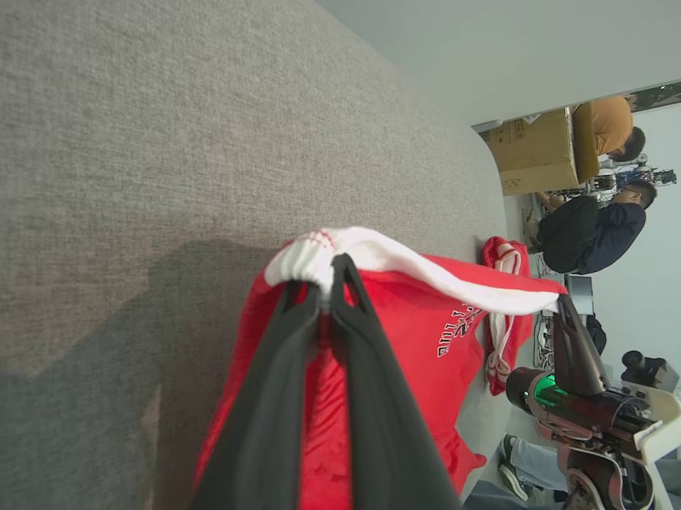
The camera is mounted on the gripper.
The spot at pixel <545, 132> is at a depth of 99 cm.
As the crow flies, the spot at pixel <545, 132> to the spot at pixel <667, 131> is 212 cm.
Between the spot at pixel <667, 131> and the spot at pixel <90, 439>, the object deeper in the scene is the spot at pixel <667, 131>.
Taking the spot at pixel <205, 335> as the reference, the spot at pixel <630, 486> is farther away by 14 cm.
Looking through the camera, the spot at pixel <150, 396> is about 11 cm away.
